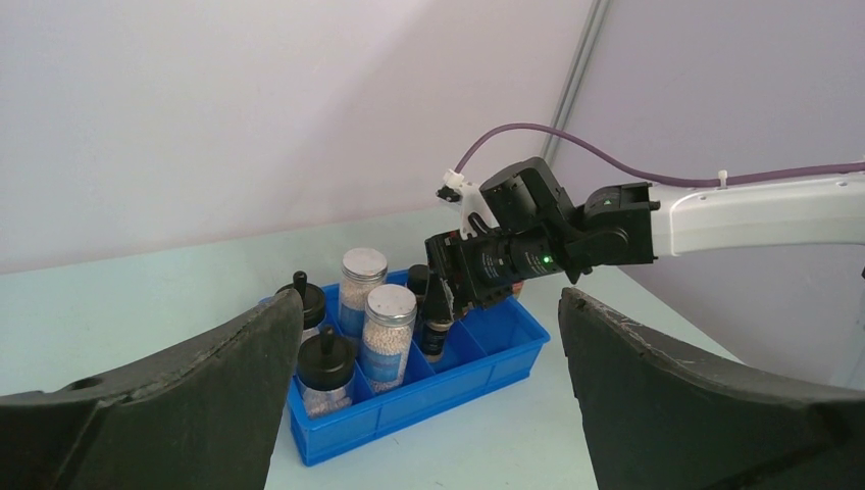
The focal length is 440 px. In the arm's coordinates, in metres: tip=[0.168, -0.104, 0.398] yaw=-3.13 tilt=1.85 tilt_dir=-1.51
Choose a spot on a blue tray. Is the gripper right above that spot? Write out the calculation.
Blue tray: at (443, 388)
Where the gripper would land: below the image
Offset right in the image: about 0.076 m
Offset up in the image: about 0.229 m
Image right, in the arm's axes = (cos(yaw), sin(yaw)) = (cos(-3.13), sin(-3.13)) = (-1.000, -0.012)
Image up, in the arm's axes = (-sin(yaw), cos(yaw)) = (0.012, -1.000)
Move = offset right * image right + offset up * image up = 0.076 * (-1.000, -0.012) + 0.229 * (0.012, -1.000) = (-0.073, -0.230) m
Target = tip + move = (0.168, -0.104) + (-0.073, -0.230) = (0.095, -0.334) m
Distance to move = sqrt((-0.073)^2 + (-0.230)^2) = 0.241 m
Lined up (within 0.02 m)? 0.241 >= 0.02, so no
